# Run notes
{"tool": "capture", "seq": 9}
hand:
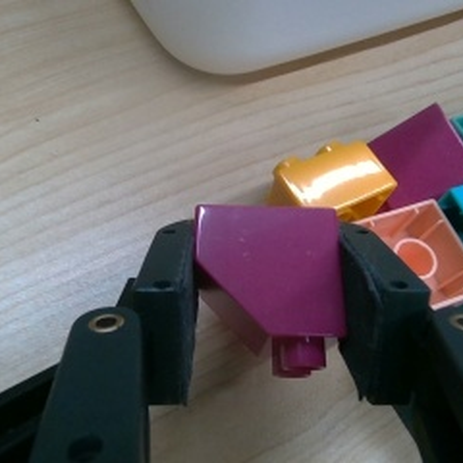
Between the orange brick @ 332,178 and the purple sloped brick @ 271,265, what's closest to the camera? The purple sloped brick.
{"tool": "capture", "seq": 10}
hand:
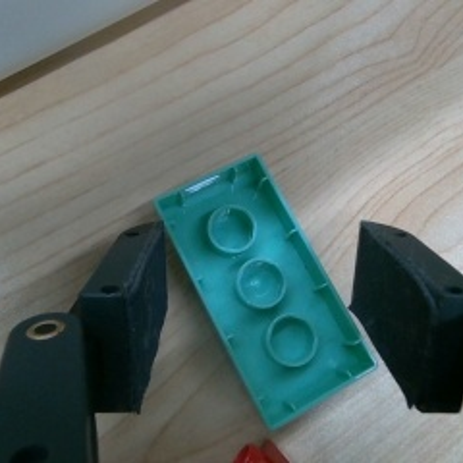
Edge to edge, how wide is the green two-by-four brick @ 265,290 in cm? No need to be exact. 3cm.
